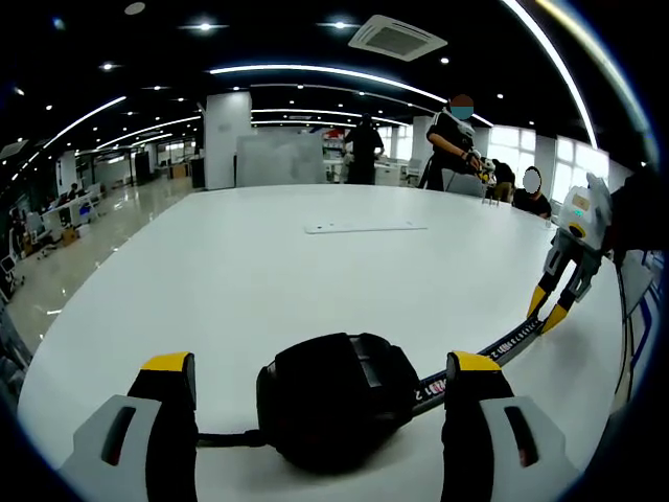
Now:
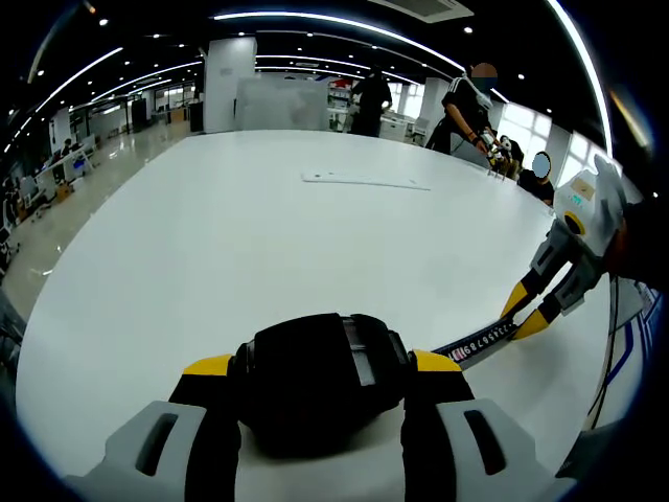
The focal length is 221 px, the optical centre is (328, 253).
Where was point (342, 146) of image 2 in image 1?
[341, 197]
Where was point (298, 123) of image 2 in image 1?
[296, 178]
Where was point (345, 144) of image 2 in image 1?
[343, 195]
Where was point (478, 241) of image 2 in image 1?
[480, 268]
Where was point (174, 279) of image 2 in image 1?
[188, 327]
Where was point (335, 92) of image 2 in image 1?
[328, 143]
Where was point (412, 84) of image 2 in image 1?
[401, 125]
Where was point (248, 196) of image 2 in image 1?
[255, 249]
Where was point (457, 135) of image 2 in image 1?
[448, 170]
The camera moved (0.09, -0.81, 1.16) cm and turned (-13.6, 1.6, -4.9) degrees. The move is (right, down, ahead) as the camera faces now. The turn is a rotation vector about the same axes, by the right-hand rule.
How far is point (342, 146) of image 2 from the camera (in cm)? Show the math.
Match in image 1: (341, 197)
Lens distortion: too large to triangulate
Depth by eye ≈ 66.9 cm
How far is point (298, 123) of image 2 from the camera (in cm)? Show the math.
Match in image 1: (296, 178)
Lens distortion: too large to triangulate
Depth by eye ≈ 91.3 cm
